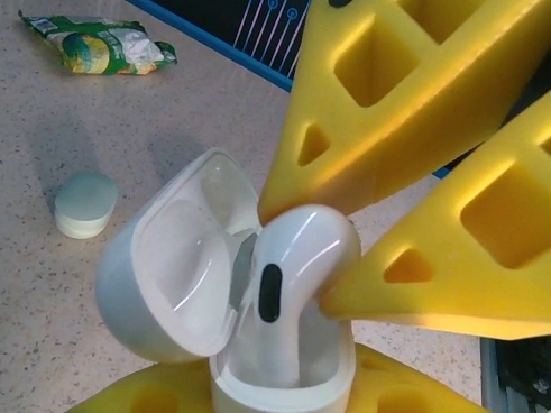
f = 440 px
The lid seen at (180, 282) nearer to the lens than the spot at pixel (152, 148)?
yes
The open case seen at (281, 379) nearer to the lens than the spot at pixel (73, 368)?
yes
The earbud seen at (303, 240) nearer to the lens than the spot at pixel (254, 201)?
yes
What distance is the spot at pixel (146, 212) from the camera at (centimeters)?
I'd say 6.4 centimeters.
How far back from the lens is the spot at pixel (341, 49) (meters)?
I'd say 0.066 meters.
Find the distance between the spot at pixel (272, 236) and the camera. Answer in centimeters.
Estimated at 6.3 centimeters.
